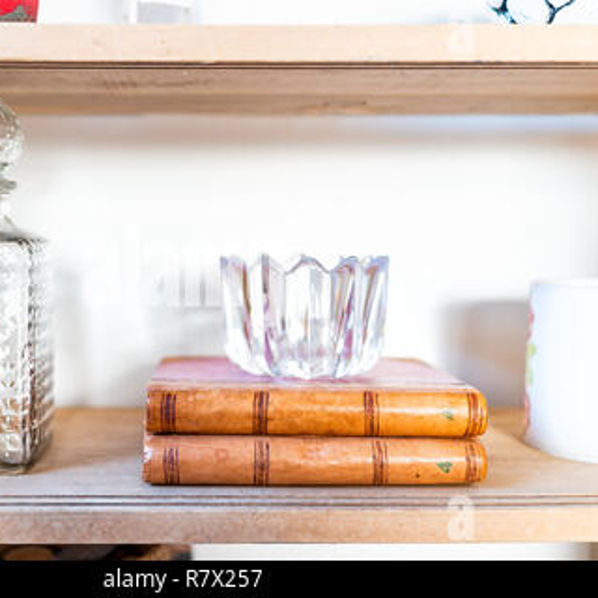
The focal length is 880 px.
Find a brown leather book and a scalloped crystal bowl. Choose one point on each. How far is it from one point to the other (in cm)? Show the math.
Brown leather book: at (311, 402), depth ≈ 52.7 cm
Scalloped crystal bowl: at (305, 314), depth ≈ 57.0 cm
Offset across the image ≈ 5.2 cm
Depth offset = 57.0 − 52.7 = 4.3 cm
Straight-line distance = √(offset across the image² + depth offset²) = √(5.2² + 4.3²) = 6.7 cm
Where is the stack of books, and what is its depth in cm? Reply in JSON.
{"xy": [311, 428], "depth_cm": 52.6}
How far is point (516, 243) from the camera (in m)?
0.698
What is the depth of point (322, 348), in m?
0.574
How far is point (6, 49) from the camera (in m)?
0.500
